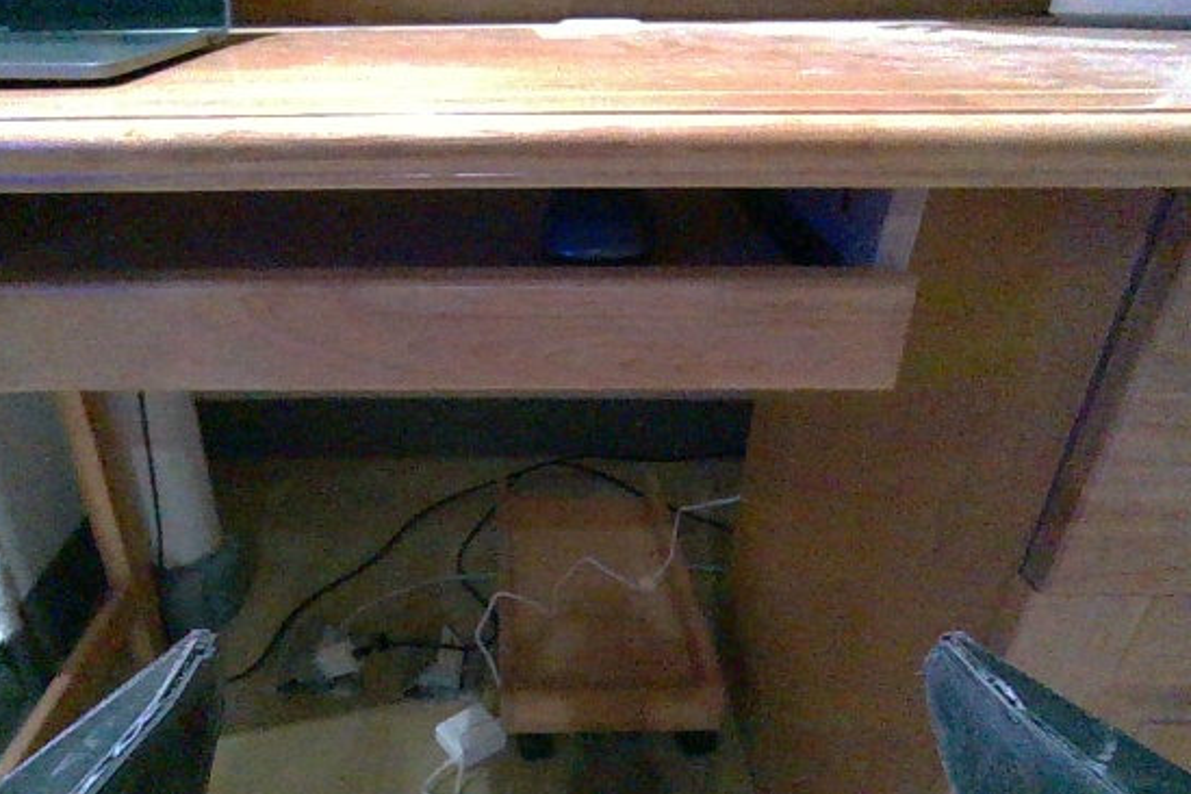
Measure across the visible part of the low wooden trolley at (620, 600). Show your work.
Actual size ≈ 24.6 cm
Opposite edges: (494, 602), (698, 599)
Size in the image = sqrt((698 - 494)^2 + (602 - 599)^2) = 204 px
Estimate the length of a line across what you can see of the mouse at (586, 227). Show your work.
Actual size ≈ 4.4 cm
Opposite edges: (543, 227), (647, 227)
Size in the image = 647 - 543 = 104 px
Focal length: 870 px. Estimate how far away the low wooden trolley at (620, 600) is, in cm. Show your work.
Depth = focal length * actual size / size in the image = 870 * 24.6 / 204 = 104.9 cm
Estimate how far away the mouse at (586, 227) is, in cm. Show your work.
Depth = focal length * actual size / size in the image = 870 * 4.4 / 104 = 36.8 cm
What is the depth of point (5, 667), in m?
0.97
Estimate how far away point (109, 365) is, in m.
0.36
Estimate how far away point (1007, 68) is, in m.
0.39
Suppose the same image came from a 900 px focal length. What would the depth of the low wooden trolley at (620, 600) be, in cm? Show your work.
Depth = focal length * actual size / size in the image = 900 * 24.6 / 204 = 108.5 cm
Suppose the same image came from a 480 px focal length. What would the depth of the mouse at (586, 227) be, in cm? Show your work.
Depth = focal length * actual size / size in the image = 480 * 4.4 / 104 = 20.3 cm
